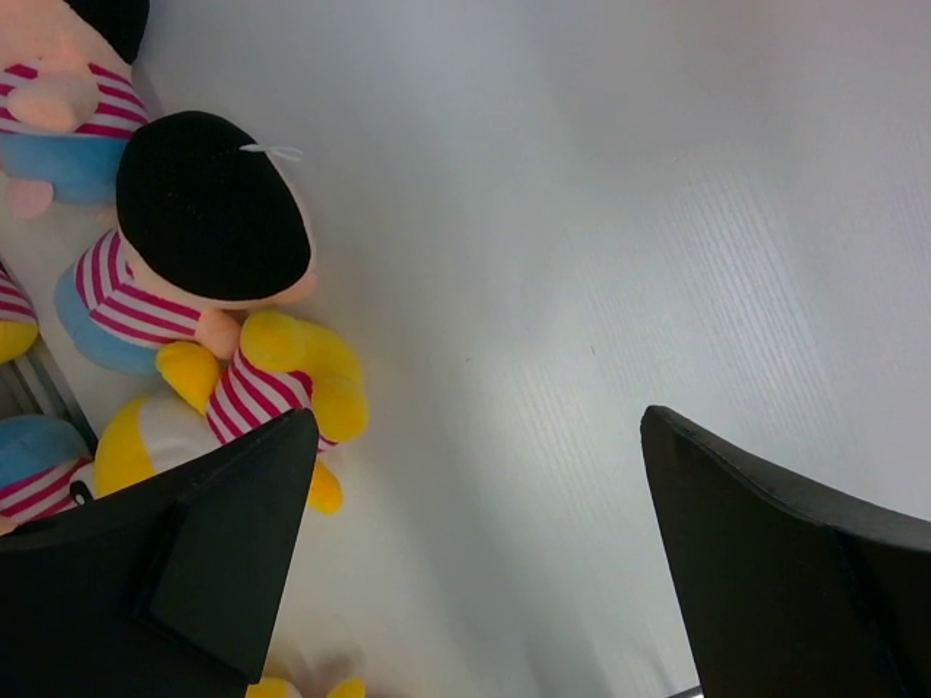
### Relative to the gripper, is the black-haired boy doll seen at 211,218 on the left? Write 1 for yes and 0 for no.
1

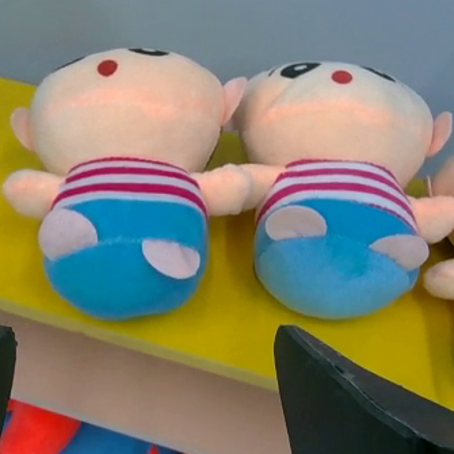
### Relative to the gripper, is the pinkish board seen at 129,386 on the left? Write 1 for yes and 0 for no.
1

